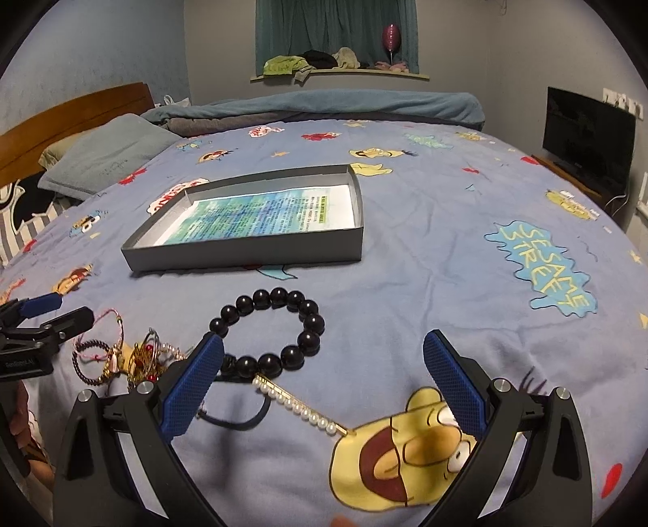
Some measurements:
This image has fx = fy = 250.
**Question:** In this picture, how far from the camera is the blue cartoon-print bedspread at (x=446, y=284) (m)?
**Answer:** 0.196 metres.

**Question:** Need to know how much deeper the spot at (x=250, y=191) is than the spot at (x=450, y=353). Report lengths in m.
**Answer:** 0.300 metres.

**Question:** Guess how far the spot at (x=416, y=432) is from the lens. Report lengths in m.
**Answer:** 0.109 metres.

